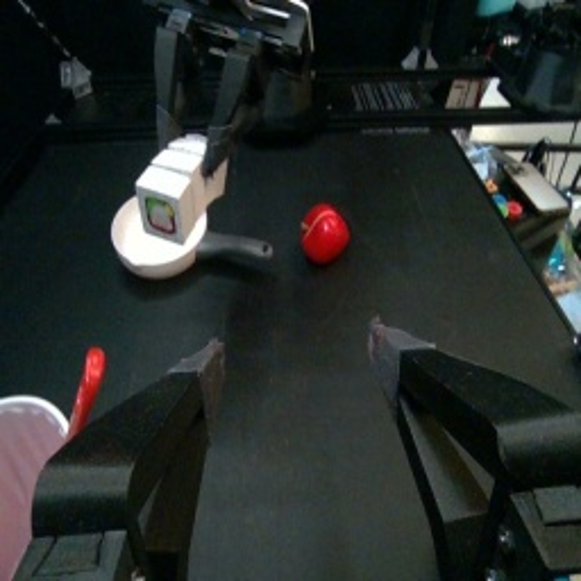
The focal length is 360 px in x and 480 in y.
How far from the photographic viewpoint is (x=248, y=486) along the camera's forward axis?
297 millimetres

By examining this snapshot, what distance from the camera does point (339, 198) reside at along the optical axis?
518mm

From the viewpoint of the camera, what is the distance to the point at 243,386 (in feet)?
1.148

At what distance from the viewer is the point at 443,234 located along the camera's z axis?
1.551 ft

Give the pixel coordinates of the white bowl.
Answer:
(155,243)

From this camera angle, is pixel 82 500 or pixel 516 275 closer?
pixel 82 500

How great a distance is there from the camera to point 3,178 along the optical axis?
0.533 metres

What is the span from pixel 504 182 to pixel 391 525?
76.3cm

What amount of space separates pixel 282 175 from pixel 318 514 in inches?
14.97

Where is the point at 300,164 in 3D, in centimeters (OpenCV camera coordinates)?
(1.5, -15.5, 57.0)

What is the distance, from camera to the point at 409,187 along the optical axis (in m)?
0.535

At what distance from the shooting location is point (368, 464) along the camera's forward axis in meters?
0.307

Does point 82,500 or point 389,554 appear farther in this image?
point 389,554

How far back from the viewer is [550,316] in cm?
39.6

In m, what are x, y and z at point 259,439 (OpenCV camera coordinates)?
(-0.029, 0.099, 0.320)

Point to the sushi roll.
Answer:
(175,189)

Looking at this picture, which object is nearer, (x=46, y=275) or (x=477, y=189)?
(x=46, y=275)

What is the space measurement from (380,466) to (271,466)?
94 mm

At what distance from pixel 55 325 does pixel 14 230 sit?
0.176m
